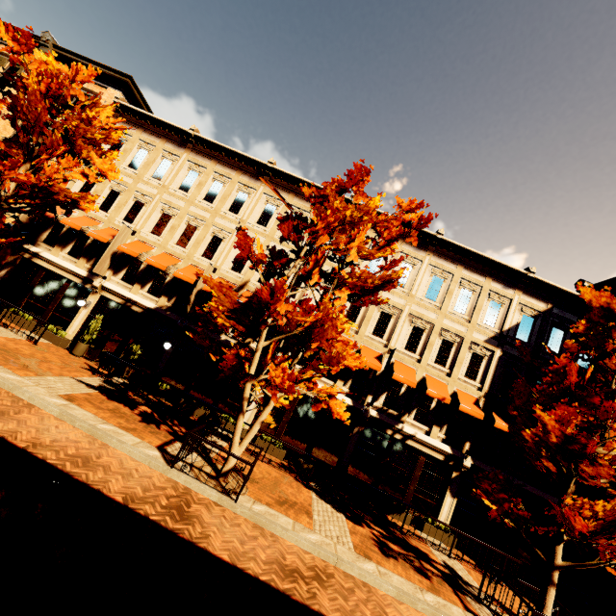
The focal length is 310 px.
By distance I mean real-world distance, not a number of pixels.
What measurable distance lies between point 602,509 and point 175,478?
444 inches

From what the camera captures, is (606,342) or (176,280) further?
(176,280)

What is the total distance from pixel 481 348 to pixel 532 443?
6.93 metres

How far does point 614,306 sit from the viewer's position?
926 cm

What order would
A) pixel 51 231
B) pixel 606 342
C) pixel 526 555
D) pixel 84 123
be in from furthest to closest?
1. pixel 51 231
2. pixel 526 555
3. pixel 84 123
4. pixel 606 342

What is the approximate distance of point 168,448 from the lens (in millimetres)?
9523

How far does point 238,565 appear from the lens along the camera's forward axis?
240 inches

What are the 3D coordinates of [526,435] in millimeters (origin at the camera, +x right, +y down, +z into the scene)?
(6652, 3892, 9398)

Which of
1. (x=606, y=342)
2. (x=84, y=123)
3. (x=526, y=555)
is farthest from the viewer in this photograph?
(x=526, y=555)

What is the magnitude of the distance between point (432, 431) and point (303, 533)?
8.81m

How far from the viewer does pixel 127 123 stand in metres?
18.4

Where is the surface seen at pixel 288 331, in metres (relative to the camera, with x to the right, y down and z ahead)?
(-0.64, 0.77, 10.01)

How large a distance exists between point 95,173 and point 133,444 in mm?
10186

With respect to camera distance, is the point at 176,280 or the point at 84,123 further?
the point at 176,280

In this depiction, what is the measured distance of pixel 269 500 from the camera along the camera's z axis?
30.5 feet

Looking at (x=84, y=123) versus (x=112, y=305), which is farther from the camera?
(x=112, y=305)

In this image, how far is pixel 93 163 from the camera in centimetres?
1173

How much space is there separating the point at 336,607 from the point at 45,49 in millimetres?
29840

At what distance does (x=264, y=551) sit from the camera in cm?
696

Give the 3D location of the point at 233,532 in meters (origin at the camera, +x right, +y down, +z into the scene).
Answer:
(-1.72, 5.17, 7.09)

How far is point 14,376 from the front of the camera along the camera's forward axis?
9.31 m

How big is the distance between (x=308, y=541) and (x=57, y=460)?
6.21 metres

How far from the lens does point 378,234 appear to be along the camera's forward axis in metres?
10.6
